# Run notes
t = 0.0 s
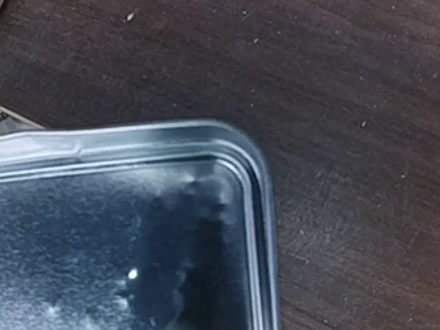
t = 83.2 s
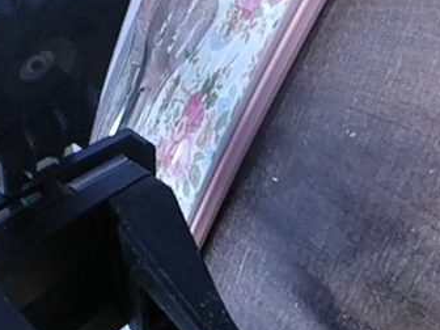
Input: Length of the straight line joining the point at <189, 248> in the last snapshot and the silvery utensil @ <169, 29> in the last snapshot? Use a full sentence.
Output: The distance of the point at <189, 248> in the last snapshot from the silvery utensil @ <169, 29> in the last snapshot is about 23.4 cm.
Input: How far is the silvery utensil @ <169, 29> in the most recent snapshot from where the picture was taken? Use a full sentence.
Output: The camera sees the silvery utensil @ <169, 29> in the most recent snapshot at a depth of 32.0 cm.
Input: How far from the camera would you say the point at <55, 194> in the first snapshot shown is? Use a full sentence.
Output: The camera depth at the point at <55, 194> in the first snapshot shown is 10.5 cm.
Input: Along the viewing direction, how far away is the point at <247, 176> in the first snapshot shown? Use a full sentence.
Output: The range from the camera to the point at <247, 176> in the first snapshot shown is 9.6 cm.
